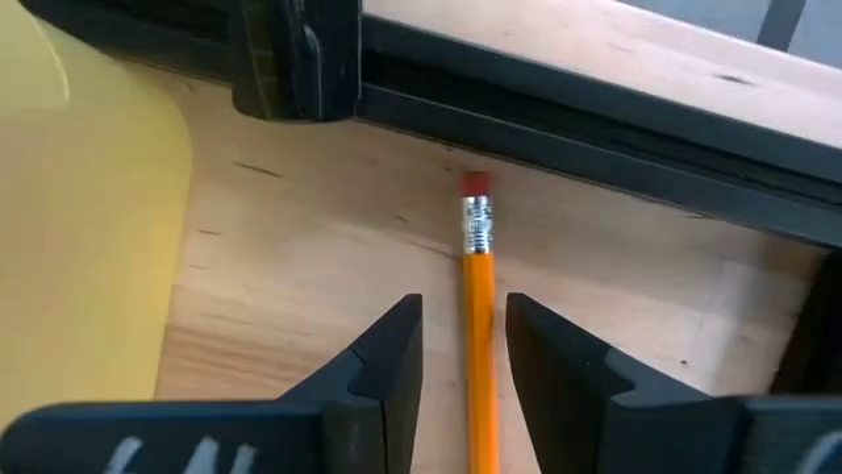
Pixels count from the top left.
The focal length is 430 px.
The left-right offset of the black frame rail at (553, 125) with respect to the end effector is 1.6 centimeters to the right.
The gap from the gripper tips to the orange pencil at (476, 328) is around 0.7 centimeters.
